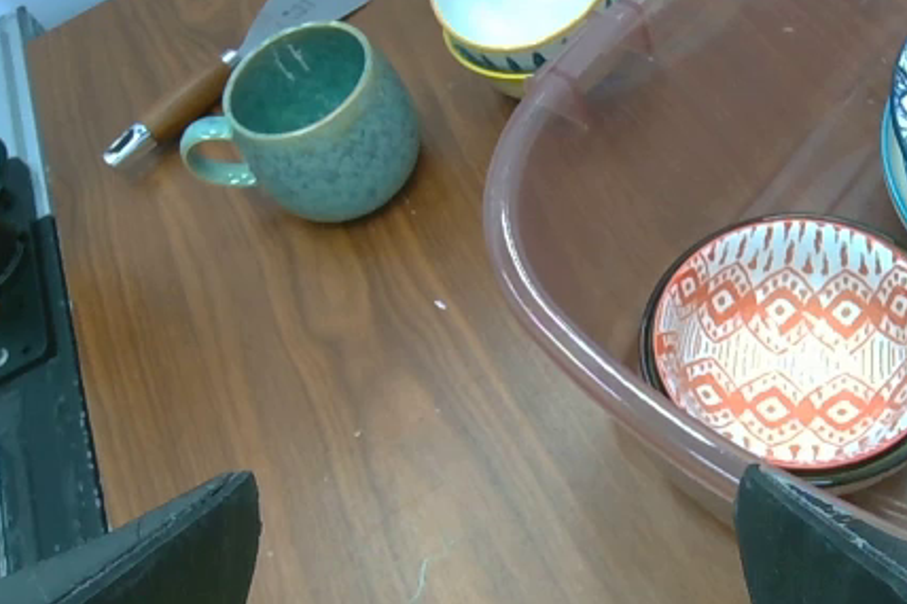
**To move the glazed teal mug toward the frame edge it is already nearest, should the wrist yaw right or left?**
right

**If the small red patterned bowl located at x=797, y=333 were slid straight up to the top edge of the photo, would it still be in the right half?**
yes

**Is the small red patterned bowl located at x=797, y=333 lost if only the left half of the frame is kept?**
yes

